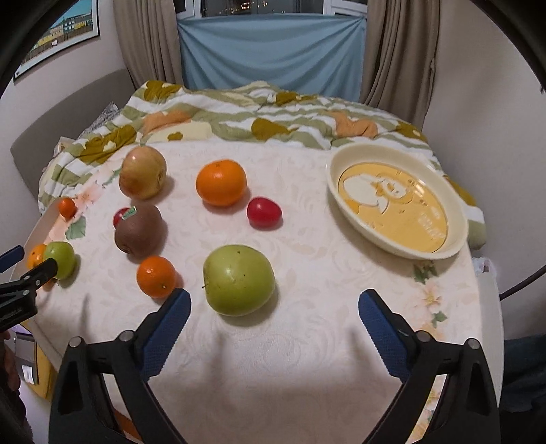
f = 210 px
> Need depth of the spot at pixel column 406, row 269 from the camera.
It's about 18.4 cm away.
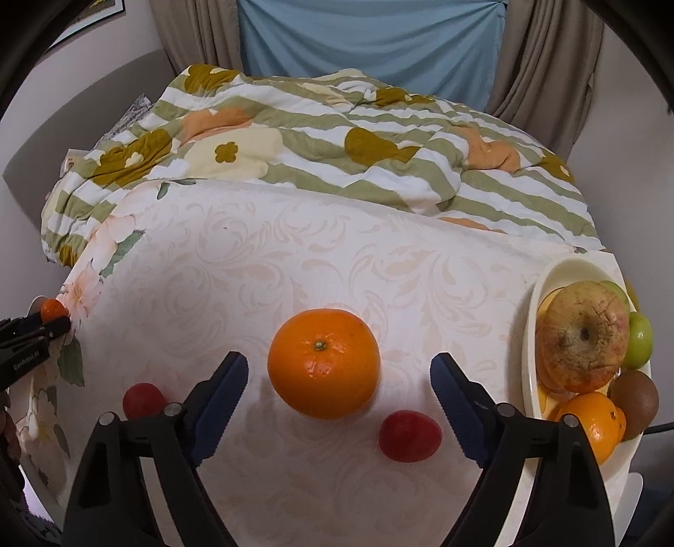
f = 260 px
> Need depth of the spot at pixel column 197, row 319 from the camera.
It's about 16.6 cm away.
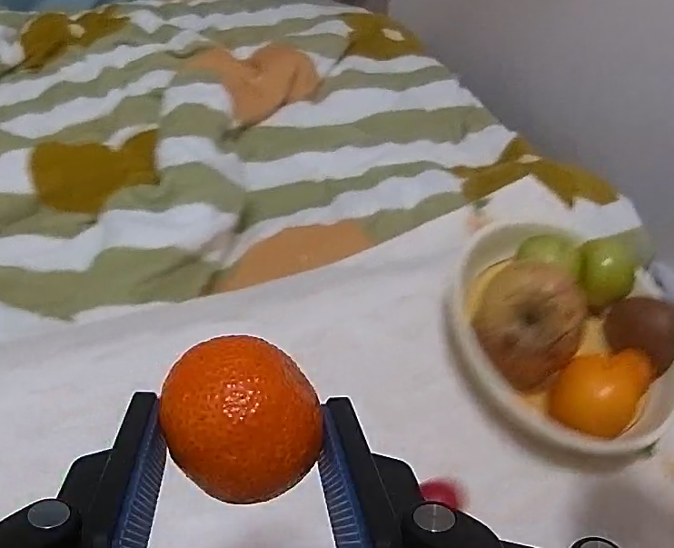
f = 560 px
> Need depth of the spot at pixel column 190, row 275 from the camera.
It's about 55.6 cm away.
